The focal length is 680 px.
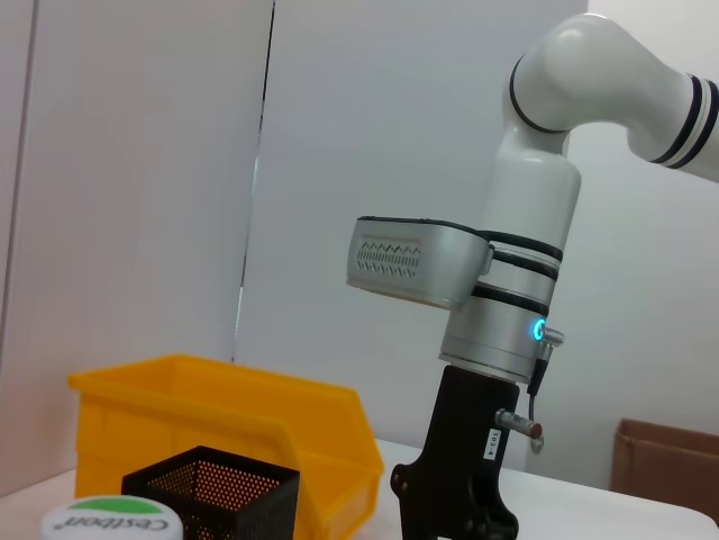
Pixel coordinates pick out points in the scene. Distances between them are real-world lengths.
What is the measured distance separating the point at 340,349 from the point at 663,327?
2050 millimetres

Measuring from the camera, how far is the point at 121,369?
22.34 inches

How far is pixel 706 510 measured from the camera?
2.206m

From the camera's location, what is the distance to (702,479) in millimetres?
2203

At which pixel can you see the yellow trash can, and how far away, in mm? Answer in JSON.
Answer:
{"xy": [226, 417], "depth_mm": 469}

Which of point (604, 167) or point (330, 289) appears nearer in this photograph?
point (330, 289)

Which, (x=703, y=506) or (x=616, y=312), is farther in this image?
(x=616, y=312)

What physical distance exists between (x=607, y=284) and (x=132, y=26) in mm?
2311

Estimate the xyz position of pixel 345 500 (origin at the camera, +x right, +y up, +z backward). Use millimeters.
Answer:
(-5, -164, -499)

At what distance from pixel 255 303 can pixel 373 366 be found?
0.606 feet

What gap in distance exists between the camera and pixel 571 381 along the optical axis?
265.9 cm

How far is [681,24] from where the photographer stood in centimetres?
247.3

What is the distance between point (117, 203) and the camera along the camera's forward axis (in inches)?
26.34

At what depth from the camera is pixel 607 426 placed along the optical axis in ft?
8.578

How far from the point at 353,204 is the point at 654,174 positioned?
203.1 centimetres

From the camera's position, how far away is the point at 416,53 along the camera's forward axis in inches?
33.90

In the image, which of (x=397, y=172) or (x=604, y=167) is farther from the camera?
(x=604, y=167)

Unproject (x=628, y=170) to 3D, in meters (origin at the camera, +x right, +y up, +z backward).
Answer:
(1.037, 0.386, -2.588)
